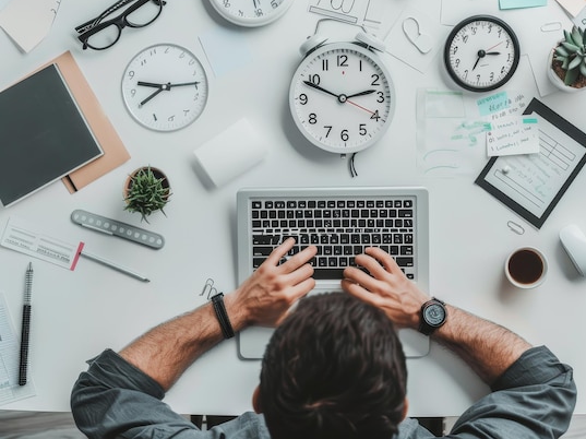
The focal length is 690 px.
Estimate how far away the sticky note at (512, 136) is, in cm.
145.8
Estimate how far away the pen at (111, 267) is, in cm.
146.4
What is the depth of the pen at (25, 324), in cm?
145.2
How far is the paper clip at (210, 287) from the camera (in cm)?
146.4
